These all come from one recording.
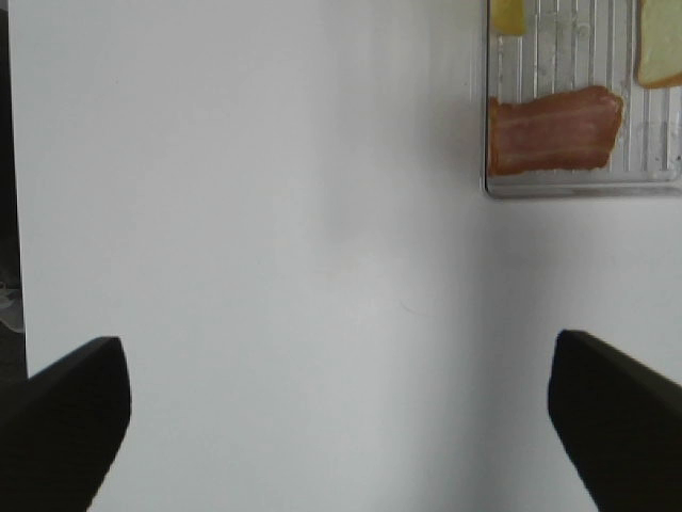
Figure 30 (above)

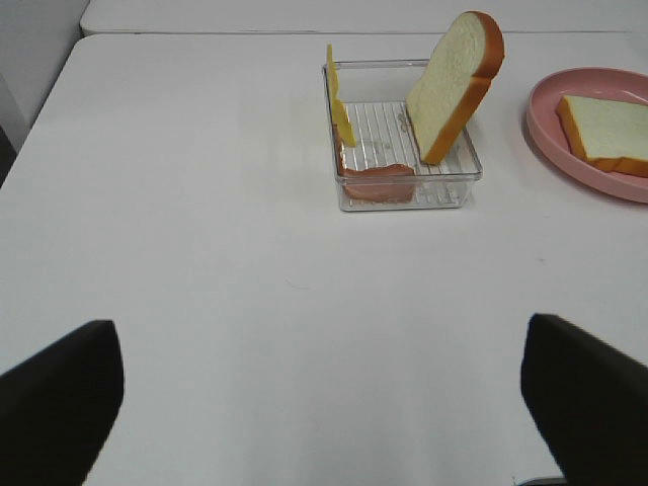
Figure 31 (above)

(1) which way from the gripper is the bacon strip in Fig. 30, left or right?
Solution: right
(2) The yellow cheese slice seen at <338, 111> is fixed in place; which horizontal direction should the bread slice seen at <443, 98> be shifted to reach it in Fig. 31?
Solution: left
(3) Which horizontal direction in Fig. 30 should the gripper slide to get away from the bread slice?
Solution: left
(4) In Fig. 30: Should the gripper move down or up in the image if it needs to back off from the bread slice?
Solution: down
